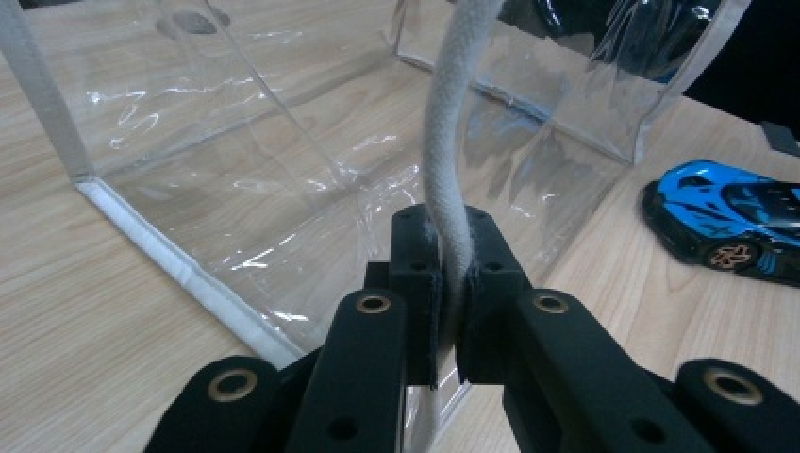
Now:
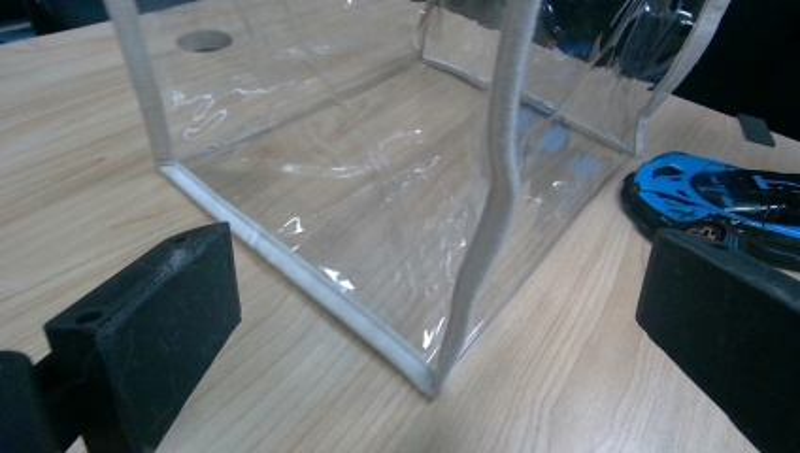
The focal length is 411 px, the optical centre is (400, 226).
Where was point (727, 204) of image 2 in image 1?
[762, 220]
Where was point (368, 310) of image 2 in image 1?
hidden
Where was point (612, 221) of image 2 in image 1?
[633, 235]
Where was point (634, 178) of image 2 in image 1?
[658, 187]
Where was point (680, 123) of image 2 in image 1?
[701, 129]
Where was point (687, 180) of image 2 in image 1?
[717, 191]
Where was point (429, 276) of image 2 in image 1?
hidden
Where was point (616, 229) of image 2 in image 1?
[637, 244]
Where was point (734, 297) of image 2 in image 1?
on the gripper
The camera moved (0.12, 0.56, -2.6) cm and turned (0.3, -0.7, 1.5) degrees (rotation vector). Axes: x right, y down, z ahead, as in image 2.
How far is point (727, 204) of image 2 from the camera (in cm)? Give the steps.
Same point in image 1: (762, 220)
Lens distortion: small
Corrected for the turn = (762, 220) rotated by (-0.3, 0.7, -1.5) degrees = (771, 212)
Disparity in x = 771 - 727 = 44 px
Pixels from centre = 771 - 400 = 371 px
Depth = (focal length · move right - pixels from centre · move ahead) / disparity = (411 · 0.12 - 371 · (-2.6)) / 44 = (49.32 - (-964.6)) / 44 = 1013.92 / 44 = 23.0 cm
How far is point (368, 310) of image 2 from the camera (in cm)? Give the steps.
Same point in image 1: hidden, so can't triangulate
Depth by eye ≈ 19.0 cm
